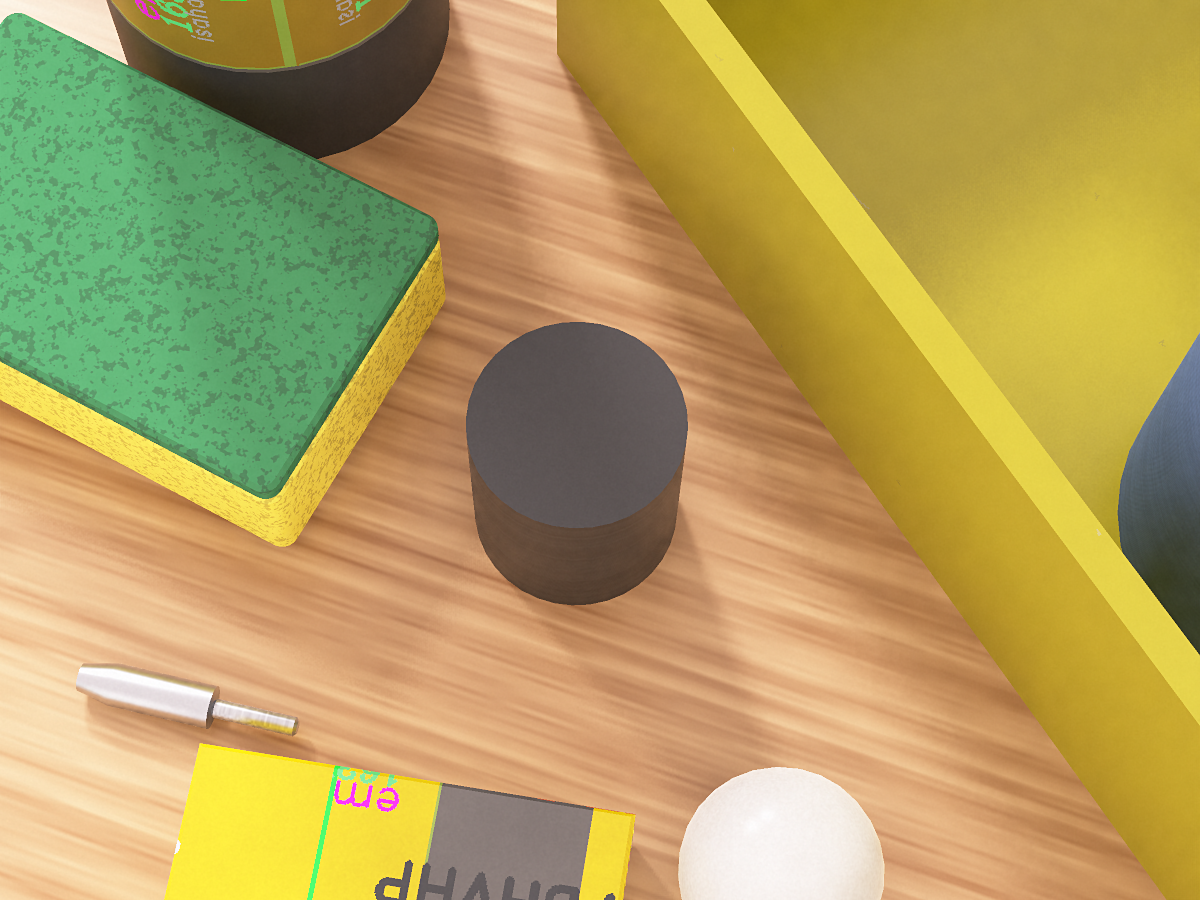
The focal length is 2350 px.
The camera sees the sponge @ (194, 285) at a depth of 481 millimeters.
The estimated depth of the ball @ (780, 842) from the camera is 438 millimeters.
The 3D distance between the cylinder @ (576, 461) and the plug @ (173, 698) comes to 98 millimeters.
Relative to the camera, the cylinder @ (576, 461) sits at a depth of 454 millimeters.
